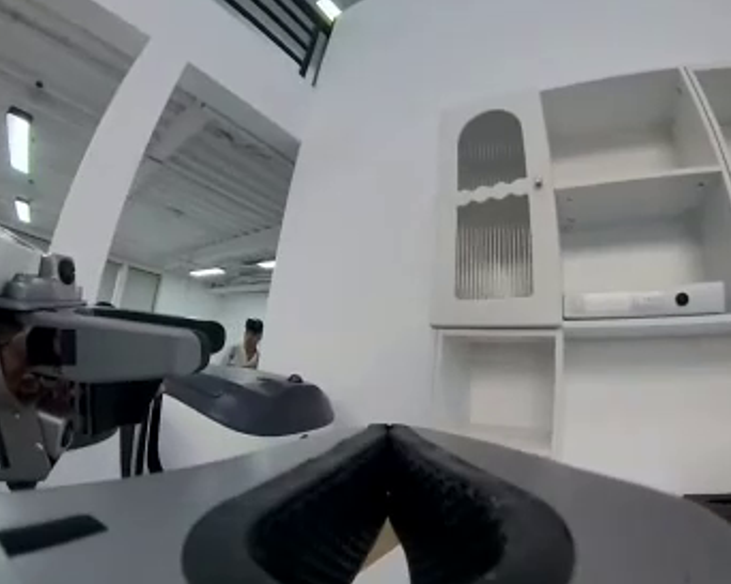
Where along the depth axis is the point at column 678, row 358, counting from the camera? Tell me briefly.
Estimated at 58.2 cm.
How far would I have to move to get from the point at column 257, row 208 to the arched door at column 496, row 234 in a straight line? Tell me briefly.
roughly 290.5 cm
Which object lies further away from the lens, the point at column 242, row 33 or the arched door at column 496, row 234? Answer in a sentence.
The point at column 242, row 33 lies farther out.
